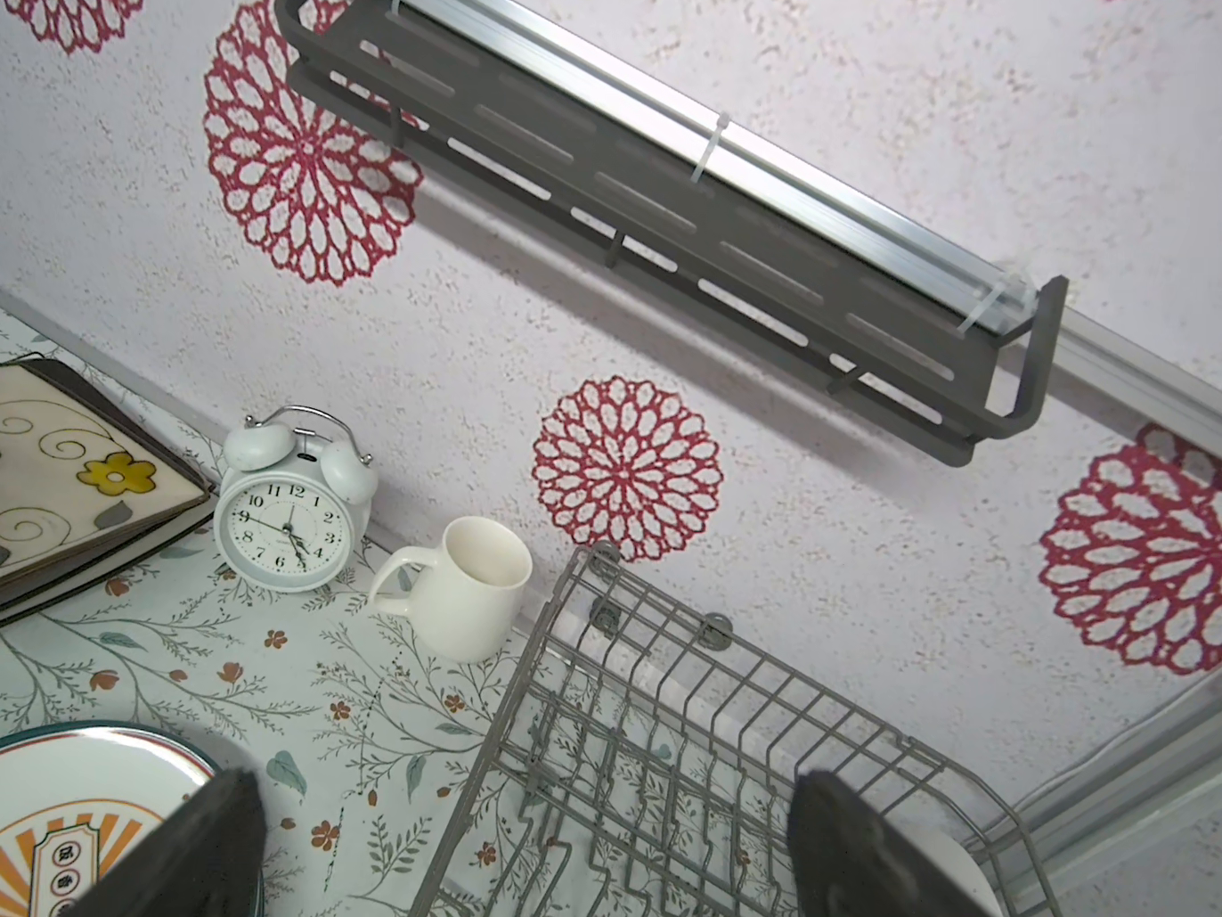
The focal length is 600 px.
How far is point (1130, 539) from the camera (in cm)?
43.6
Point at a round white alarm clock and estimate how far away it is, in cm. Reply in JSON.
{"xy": [299, 480], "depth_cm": 43.5}
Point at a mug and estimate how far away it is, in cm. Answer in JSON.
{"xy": [460, 606], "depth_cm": 48.3}
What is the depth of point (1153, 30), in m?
0.33
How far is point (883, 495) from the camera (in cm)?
47.7
